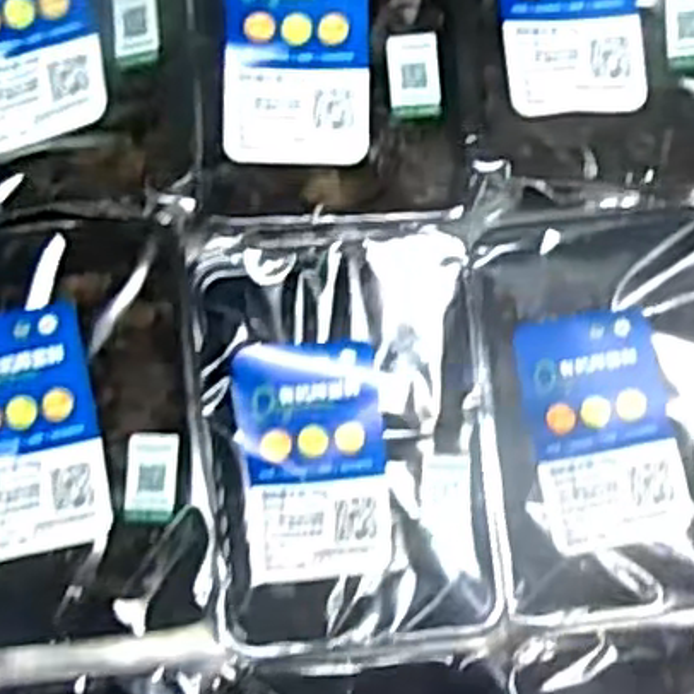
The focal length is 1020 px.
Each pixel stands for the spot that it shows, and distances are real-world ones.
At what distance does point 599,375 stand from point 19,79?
27.5 centimetres

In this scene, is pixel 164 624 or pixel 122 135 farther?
pixel 122 135

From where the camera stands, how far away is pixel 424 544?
41.7 centimetres

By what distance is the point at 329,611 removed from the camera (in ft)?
1.348

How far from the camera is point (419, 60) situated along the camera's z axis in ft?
1.500

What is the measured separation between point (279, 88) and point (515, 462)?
18.7 centimetres

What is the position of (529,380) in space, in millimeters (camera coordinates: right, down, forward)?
(77, 15, 429)

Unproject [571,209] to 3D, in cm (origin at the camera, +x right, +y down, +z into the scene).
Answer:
(9.6, -5.7, 44.2)

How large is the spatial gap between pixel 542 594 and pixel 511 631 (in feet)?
0.067

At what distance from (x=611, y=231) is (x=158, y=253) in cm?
19.1

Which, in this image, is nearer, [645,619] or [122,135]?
[645,619]

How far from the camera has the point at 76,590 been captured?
1.374 ft

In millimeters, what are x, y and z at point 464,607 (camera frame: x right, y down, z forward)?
(49, 108, 410)

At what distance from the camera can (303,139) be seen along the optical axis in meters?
0.454

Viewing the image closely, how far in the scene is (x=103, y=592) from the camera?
1.407ft

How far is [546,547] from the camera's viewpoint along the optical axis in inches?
16.26

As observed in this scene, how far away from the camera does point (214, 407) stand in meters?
0.429

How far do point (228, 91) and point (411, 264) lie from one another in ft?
0.345

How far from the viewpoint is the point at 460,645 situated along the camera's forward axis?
1.331ft

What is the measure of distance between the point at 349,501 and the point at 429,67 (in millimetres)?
188
